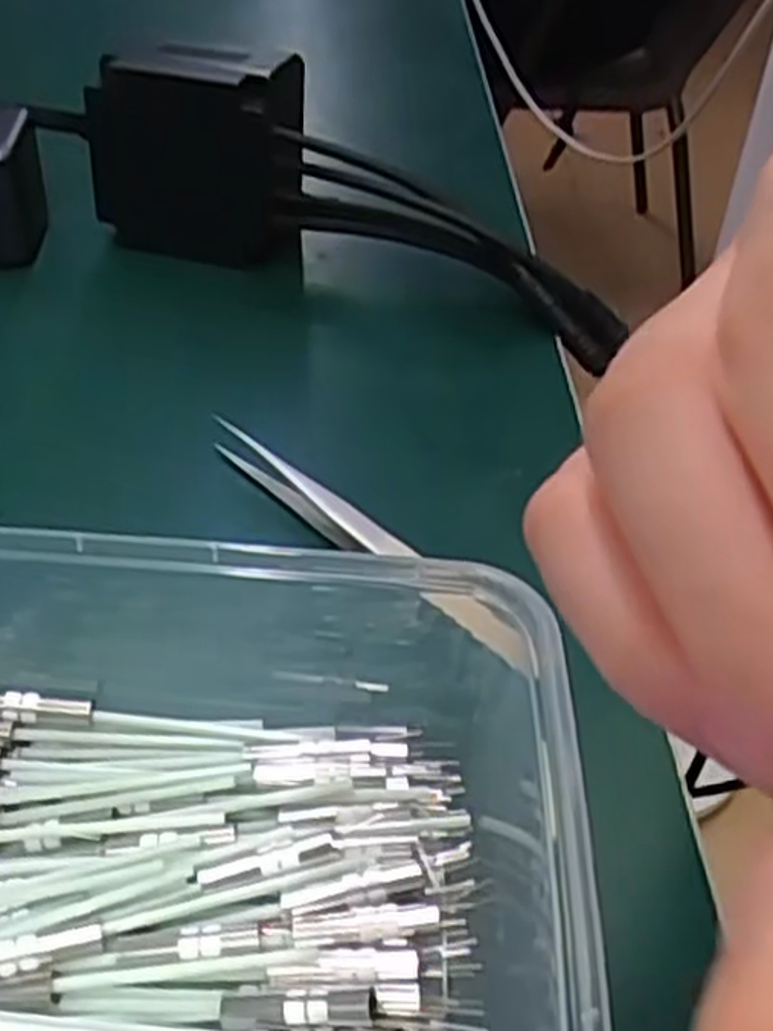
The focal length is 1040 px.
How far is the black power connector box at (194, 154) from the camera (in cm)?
41.7
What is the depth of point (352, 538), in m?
0.303
